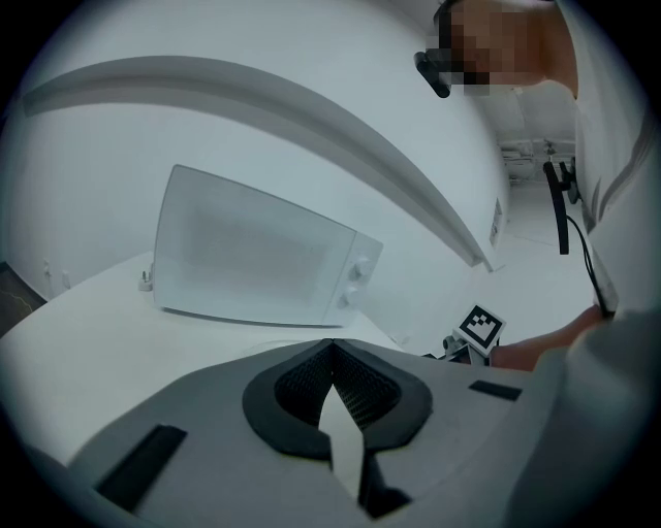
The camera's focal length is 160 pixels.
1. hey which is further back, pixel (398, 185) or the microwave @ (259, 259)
Pixel (398, 185).
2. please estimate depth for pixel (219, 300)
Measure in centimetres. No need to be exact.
24 centimetres.
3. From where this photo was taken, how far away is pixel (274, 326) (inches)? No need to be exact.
13 inches.
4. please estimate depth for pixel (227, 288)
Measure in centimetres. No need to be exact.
24 centimetres.
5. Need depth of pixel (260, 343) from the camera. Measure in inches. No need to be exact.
10 inches.
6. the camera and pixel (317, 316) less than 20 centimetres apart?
Nope.
